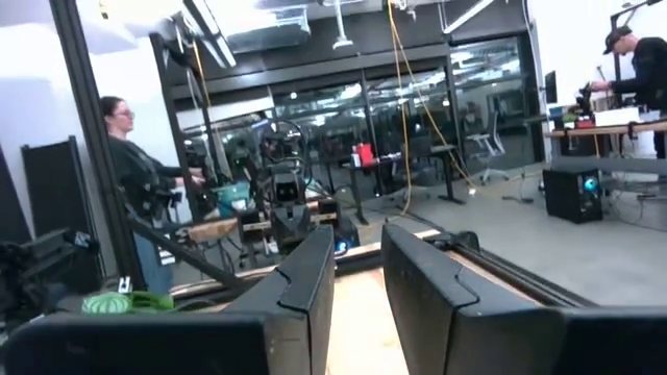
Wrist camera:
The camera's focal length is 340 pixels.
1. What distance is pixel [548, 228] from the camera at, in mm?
About 3176mm.
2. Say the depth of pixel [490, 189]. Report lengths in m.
It's 5.113m away.
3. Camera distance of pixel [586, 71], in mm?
Roughly 3889mm.
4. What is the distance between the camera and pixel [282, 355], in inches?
Somewhere near 1.7in.
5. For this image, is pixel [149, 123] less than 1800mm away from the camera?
Nope
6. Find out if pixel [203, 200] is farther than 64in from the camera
Yep
